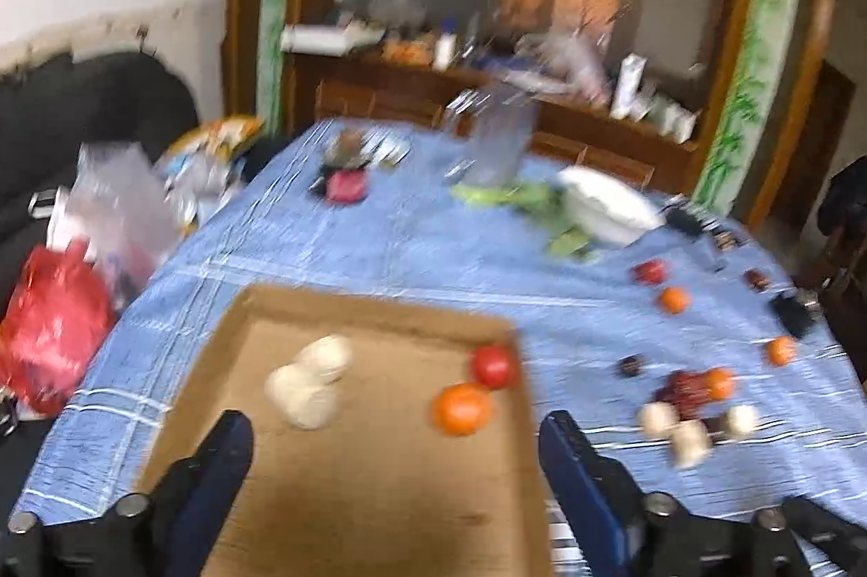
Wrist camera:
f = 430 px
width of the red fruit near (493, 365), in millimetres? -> 33 mm or so.
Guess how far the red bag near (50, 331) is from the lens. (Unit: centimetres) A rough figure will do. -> 47 cm.
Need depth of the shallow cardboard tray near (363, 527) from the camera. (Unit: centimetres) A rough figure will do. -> 21 cm from the camera.
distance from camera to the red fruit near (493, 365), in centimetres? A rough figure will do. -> The camera is 29 cm from the red fruit near (493, 365).
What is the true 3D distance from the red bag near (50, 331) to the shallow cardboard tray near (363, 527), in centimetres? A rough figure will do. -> Somewhere around 55 cm.
